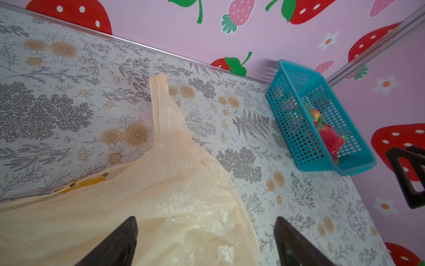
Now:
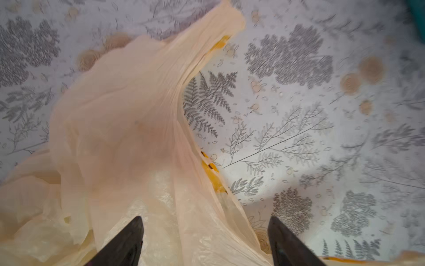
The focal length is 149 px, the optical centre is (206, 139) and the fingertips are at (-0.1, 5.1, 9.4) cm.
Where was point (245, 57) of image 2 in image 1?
[216, 157]
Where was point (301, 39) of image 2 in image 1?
[245, 154]
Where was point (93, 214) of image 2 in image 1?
out of view
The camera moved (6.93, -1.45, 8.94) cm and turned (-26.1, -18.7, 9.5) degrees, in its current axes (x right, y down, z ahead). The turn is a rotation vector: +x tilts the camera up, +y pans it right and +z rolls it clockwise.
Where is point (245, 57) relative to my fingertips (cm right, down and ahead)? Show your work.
Same point in image 1: (216, 157)
Lens distortion: small
Without the rotation = (216, 157) rotated by (26.1, 18.7, -9.5) degrees = (268, 78)
Parallax in x = 268 - 245 = 23 px
Pixels from centre = 268 - 206 = 62 px
Depth = (focal length · move right - pixels from centre · move ahead) / parallax = (149 · 6.93 - 62 · 8.94) / 23 = (1032.57 - 554.28) / 23 = 478.29 / 23 = 20.8 cm
Right of the camera ≈ 5.5 cm
Down from the camera ≈ -10.9 cm
Offset = (right, down, depth) - fingertips = (5.5, -10.9, 20.8) - (-0.1, 5.1, 9.4) = (5.6, -16.0, 11.4) cm
Between the fingers? no
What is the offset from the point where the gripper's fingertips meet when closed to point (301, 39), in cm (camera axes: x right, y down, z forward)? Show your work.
Same point in image 1: (245, 154)
Lens distortion: small, but non-square pixels can throw off triangulation
Depth ≈ 21.8 cm
Right of the camera ≈ 14.0 cm
Down from the camera ≈ -13.8 cm
Offset = (right, down, depth) - fingertips = (14.0, -13.8, 21.8) - (-0.1, 5.1, 9.4) = (14.1, -18.9, 12.4) cm
Between the fingers? no
